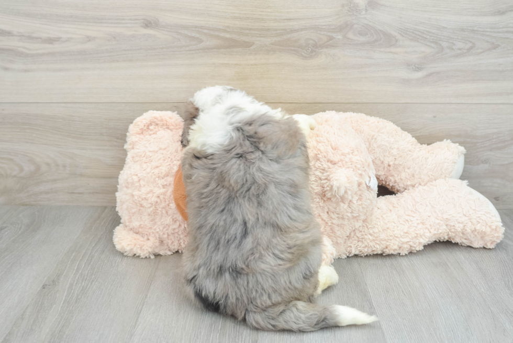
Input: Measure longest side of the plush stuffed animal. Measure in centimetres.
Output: around 48.0 cm
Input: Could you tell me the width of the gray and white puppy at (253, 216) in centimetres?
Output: around 13.2 cm
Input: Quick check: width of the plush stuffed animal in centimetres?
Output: around 18.9 cm
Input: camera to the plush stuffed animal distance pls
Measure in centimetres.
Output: around 65.4 cm
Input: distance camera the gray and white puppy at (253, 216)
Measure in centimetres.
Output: around 58.0 cm
